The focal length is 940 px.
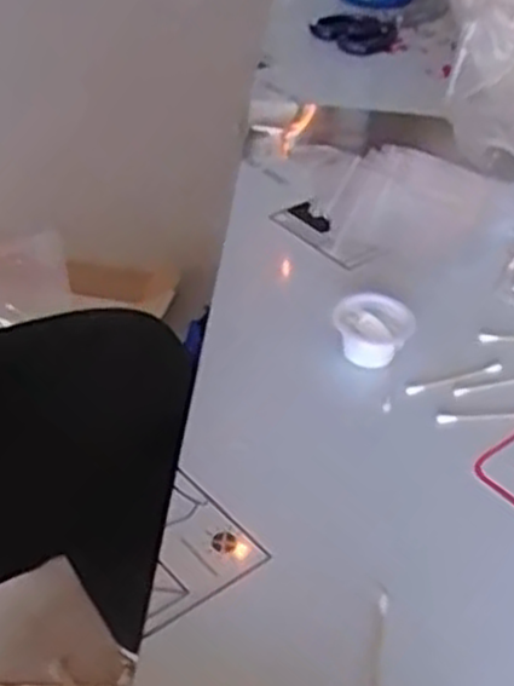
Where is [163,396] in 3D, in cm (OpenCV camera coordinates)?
(-6.1, 3.5, 62.0)

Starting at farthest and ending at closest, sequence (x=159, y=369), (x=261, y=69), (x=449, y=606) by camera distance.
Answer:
(x=261, y=69) > (x=159, y=369) > (x=449, y=606)

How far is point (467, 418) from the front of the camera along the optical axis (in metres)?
0.584

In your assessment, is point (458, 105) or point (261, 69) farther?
point (261, 69)

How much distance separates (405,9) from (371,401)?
684mm

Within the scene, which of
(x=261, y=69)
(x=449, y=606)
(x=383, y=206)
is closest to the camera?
(x=449, y=606)

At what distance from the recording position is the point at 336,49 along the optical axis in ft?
3.473

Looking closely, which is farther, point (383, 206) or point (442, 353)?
point (383, 206)

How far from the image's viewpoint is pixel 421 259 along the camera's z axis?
2.362 ft

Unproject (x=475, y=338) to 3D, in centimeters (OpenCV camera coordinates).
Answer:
(15.1, -0.3, 65.0)

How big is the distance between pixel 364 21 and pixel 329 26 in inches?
2.11

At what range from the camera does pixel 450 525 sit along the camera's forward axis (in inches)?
20.68

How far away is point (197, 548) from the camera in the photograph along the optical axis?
0.498m

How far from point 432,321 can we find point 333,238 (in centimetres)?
11.7

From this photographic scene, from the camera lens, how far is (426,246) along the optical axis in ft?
2.404

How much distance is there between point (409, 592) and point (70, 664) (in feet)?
1.786

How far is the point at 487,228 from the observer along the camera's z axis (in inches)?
29.52

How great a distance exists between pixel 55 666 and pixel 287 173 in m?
0.528

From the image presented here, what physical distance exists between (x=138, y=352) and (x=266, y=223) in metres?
0.194

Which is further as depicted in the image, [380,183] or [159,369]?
[380,183]

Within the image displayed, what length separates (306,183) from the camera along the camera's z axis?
0.814m

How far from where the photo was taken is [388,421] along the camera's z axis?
1.933ft

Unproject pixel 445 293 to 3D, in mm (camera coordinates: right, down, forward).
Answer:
(138, -36, 688)
